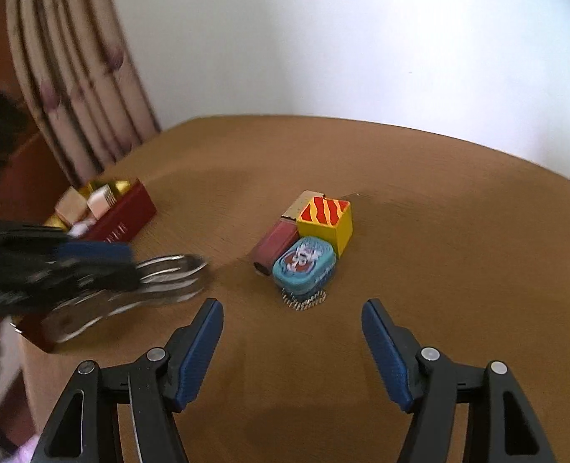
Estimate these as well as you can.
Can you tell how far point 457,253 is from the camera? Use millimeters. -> Approx. 170 mm
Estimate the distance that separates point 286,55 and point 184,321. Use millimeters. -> Approx. 476 mm
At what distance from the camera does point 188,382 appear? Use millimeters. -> Approx. 69 mm
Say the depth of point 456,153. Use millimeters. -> Approx. 266 mm
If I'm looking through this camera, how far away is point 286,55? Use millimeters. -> Approx. 413 mm
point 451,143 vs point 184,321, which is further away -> Point 451,143
